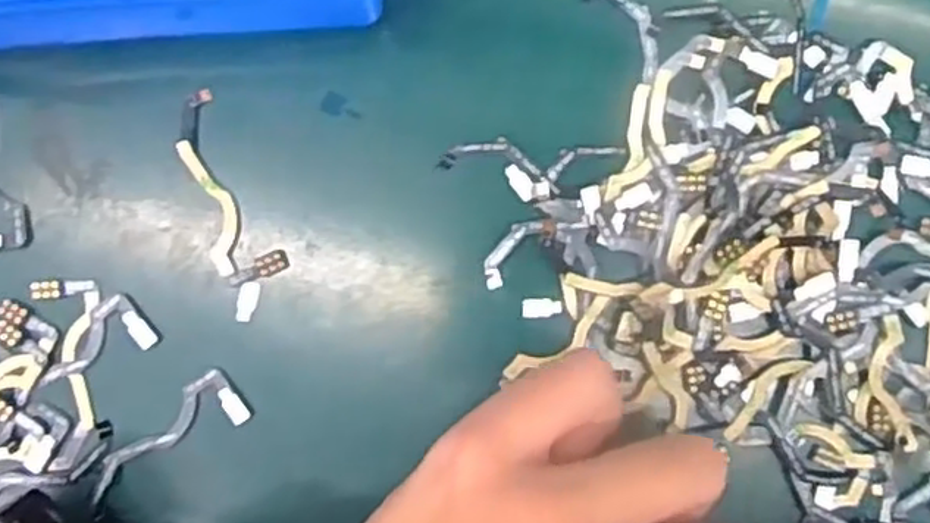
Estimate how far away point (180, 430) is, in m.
0.26
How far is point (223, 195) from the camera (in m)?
0.25
